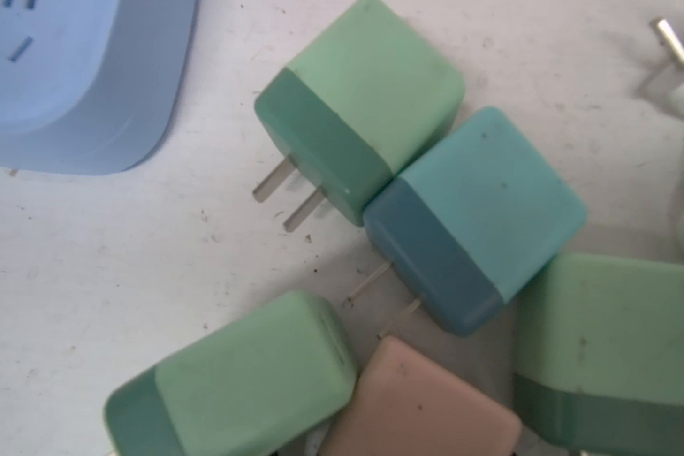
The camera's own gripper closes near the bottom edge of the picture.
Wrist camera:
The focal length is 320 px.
> Operator question: how far should I jog the arm left/right and up/down to center on the pale blue socket block at <42, 78>?
left 0.086 m; up 0.093 m
> For the fingers to point straight at the blue plug at <476, 215>, how much horizontal and vertical travel is needed?
right 0.025 m; up 0.064 m
> Report the depth value at the blue plug at <476, 215>.
roughly 0.079 m
> How far is the pale blue socket block at <42, 78> from where the picture was taken?
roughly 0.081 m
